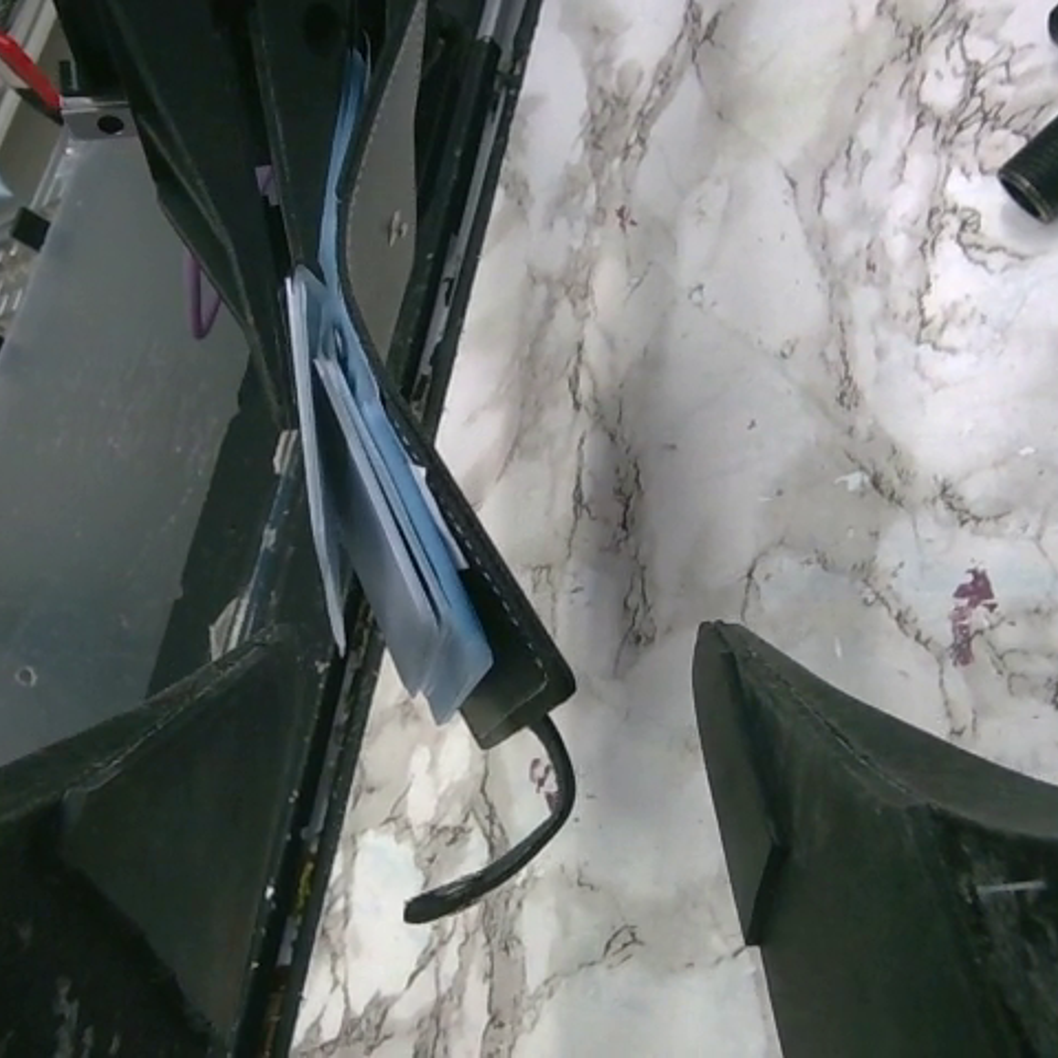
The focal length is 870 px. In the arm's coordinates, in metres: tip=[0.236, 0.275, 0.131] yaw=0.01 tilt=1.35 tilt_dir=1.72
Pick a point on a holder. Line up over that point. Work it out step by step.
Holder: at (494, 596)
Spot straight below the gripper: (499, 648)
Gap right in the image ~ 0.005 m
Gap up in the image ~ 0.005 m
Image right, in the arm's axes = (cos(yaw), sin(yaw)) = (cos(0.01), sin(0.01)) = (1.000, 0.010)
Image up, in the arm's axes = (-sin(yaw), cos(yaw)) = (-0.010, 1.000)
Move = gap right * image right + gap up * image up = 0.005 * (1.000, 0.010) + 0.005 * (-0.010, 1.000) = (0.005, 0.005) m
Target = tip + move = (0.236, 0.275) + (0.005, 0.005) = (0.241, 0.280) m
Length of the move = sqrt(0.005**2 + 0.005**2) = 0.007 m
Lined up already (within 0.02 m)? 0.007 < 0.02, so yes
